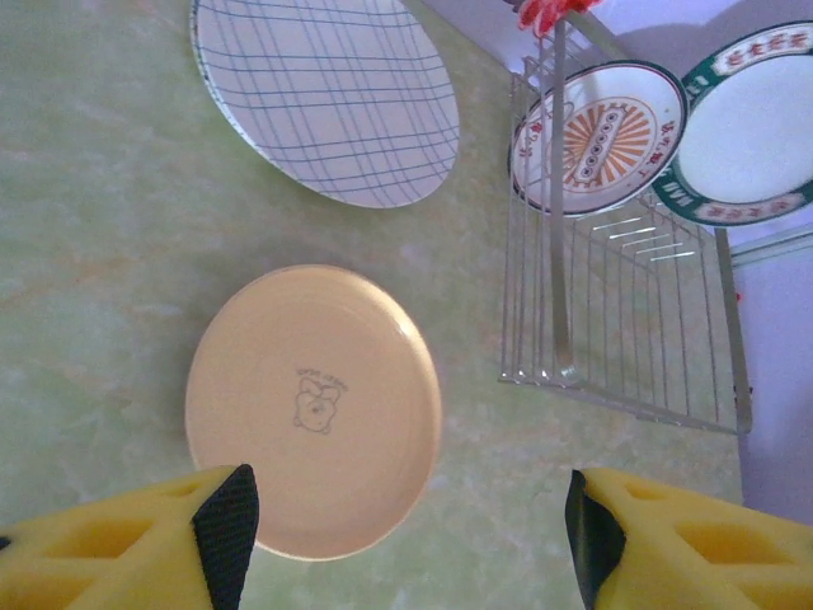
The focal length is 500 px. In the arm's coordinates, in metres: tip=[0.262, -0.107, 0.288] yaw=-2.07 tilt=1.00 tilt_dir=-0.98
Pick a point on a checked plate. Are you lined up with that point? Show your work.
Checked plate: pixel (328, 95)
Where the gripper would land, going straight down: (154, 468)
Gap right in the picture ≈ 0.082 m
Gap up in the picture ≈ 0.309 m
Picture right, in the arm's axes = (cos(yaw), sin(yaw)) = (cos(-2.07), sin(-2.07)) = (-0.479, -0.878)
Picture up, in the arm's axes = (-sin(yaw), cos(yaw)) = (0.878, -0.479)
Move = gap right × picture right + gap up × picture up = 0.082 × (-0.479, -0.878) + 0.309 × (0.878, -0.479) = (0.232, -0.220) m
Target = tip + move = (0.262, -0.107) + (0.232, -0.220) = (0.494, -0.327) m
Length of the move = √(0.232² + (-0.220)²) = 0.320 m
Lined up (within 0.02 m)? 0.320 ≥ 0.02, so no
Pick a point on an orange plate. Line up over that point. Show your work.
Orange plate: pixel (315, 408)
Where the gripper would land, going straight down: (154, 468)
Gap right in the picture ≈ 0.103 m
Gap up in the picture ≈ 0.046 m
Picture right, in the arm's axes = (cos(yaw), sin(yaw)) = (cos(-2.07), sin(-2.07)) = (-0.479, -0.878)
Picture up, in the arm's axes = (-sin(yaw), cos(yaw)) = (0.878, -0.479)
Move = gap right × picture right + gap up × picture up = 0.103 × (-0.479, -0.878) + 0.046 × (0.878, -0.479) = (-0.009, -0.112) m
Target = tip + move = (0.262, -0.107) + (-0.009, -0.112) = (0.253, -0.219) m
Length of the move = √((-0.009)² + (-0.112)²) = 0.112 m
Lined up before the move (within 0.02 m)? 0.112 ≥ 0.02, so no
